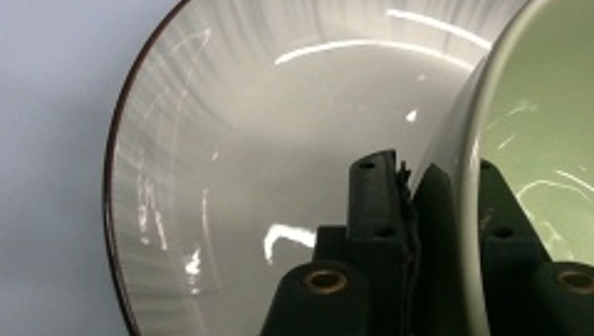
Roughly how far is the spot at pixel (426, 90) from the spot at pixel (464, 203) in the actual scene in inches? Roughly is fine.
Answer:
4
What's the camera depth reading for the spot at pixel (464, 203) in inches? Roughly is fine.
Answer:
3
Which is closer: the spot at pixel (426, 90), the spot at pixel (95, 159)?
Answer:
spot at pixel (95, 159)
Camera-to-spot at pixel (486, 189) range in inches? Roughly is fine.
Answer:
4
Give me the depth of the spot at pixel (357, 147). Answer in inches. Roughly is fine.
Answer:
6
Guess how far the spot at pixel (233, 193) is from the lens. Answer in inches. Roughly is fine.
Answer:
6
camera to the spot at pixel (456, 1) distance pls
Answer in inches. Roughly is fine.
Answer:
7
